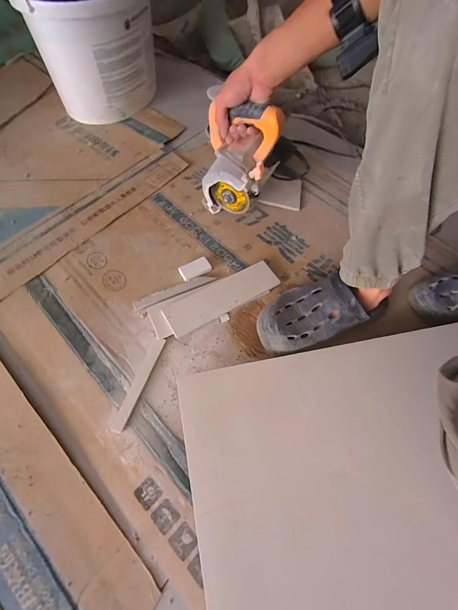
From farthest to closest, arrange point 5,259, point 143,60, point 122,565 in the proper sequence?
point 143,60 → point 5,259 → point 122,565

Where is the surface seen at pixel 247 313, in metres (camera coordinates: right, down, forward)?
(0.035, 0.016, 0.549)

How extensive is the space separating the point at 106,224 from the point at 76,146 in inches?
11.72

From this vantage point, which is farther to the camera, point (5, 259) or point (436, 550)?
point (5, 259)

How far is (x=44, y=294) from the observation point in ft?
1.70

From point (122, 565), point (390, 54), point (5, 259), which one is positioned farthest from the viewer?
point (5, 259)

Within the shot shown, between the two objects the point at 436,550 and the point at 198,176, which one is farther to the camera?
the point at 198,176

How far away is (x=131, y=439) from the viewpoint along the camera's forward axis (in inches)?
16.79

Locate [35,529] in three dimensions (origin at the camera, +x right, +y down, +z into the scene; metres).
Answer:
(-0.258, 0.297, 0.368)

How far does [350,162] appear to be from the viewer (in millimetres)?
769

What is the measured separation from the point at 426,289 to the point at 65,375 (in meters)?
0.69

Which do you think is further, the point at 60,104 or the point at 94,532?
the point at 60,104

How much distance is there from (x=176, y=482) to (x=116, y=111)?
91.7 centimetres

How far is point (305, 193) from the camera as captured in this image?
70.6cm

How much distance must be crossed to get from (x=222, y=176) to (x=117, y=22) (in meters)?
0.50

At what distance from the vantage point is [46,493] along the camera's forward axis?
1.265 feet

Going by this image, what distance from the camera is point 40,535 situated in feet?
1.20

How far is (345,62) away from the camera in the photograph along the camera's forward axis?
0.41m

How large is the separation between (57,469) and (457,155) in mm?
587

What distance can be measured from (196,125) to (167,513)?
3.022 feet

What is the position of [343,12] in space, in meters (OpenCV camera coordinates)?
(0.155, -0.398, 0.368)

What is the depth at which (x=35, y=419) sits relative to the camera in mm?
420

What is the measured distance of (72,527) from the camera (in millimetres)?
374
